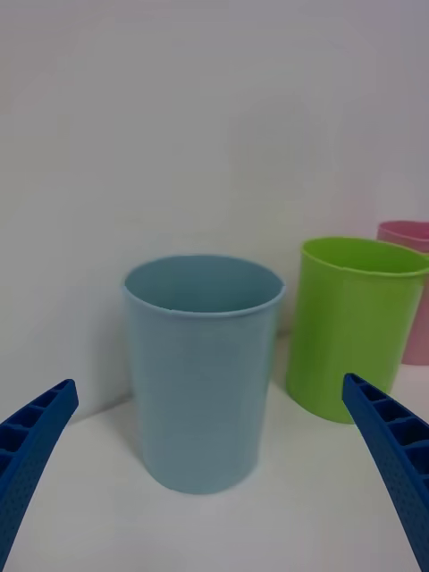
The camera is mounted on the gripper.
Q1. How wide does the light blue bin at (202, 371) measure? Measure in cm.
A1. 13.9

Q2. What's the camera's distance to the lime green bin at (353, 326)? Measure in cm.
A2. 42.5

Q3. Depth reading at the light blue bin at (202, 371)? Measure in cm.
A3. 31.1

